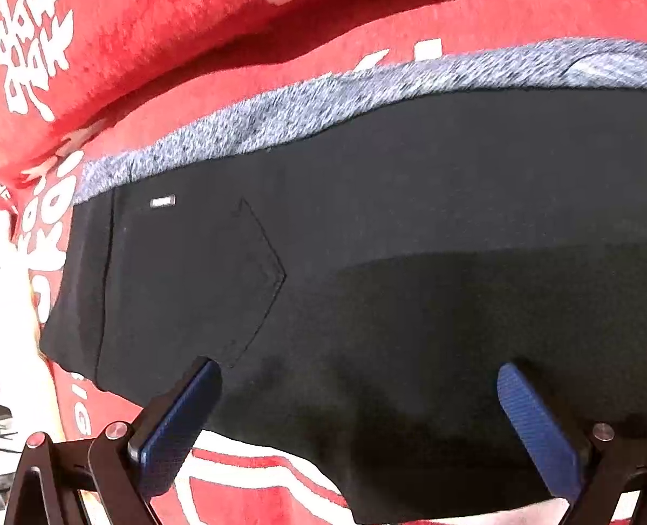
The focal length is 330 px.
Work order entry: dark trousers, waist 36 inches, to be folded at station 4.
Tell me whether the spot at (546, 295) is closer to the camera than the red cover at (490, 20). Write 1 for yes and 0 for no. 1
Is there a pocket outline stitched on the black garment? Yes, on the left side
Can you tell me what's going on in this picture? A black garment with a grey fuzzy edge lies on red fabric with white markings, with two blue-padded gripper fingers in front of it.
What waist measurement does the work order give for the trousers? The work order gives a waist of 36 inches.
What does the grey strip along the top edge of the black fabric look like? Mottled, heathered grey
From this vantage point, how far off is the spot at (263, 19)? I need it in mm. From where the picture was taken, the spot at (263, 19) is about 207mm away.
